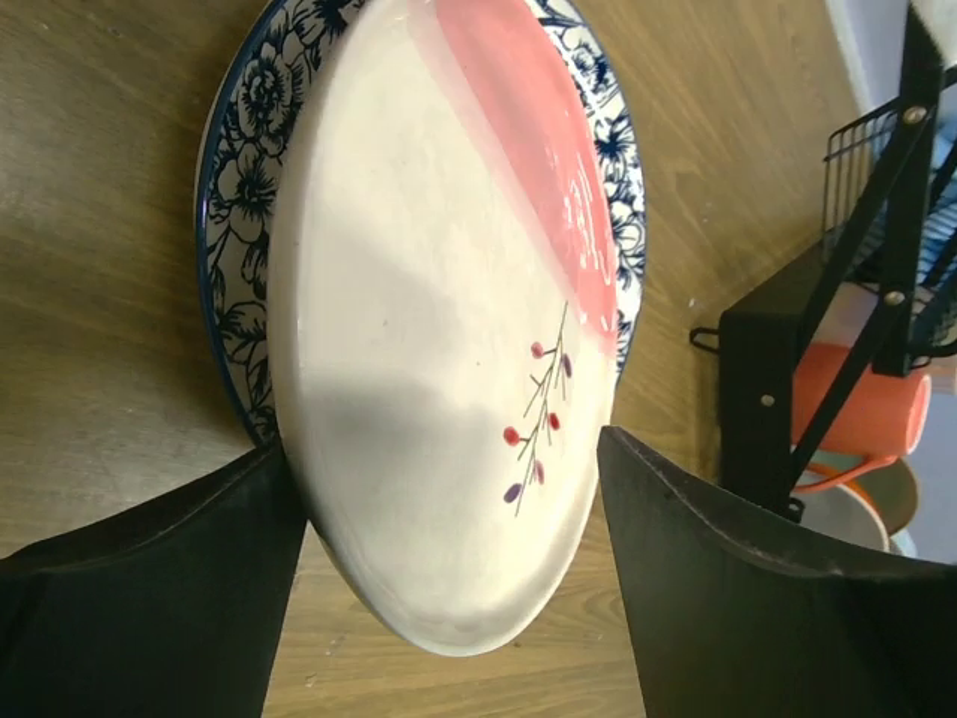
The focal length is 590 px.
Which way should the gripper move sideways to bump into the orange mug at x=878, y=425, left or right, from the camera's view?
right
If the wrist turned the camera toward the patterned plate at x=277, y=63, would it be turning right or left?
left
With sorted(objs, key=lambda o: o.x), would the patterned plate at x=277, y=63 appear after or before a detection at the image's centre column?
before
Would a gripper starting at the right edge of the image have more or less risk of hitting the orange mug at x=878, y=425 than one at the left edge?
more
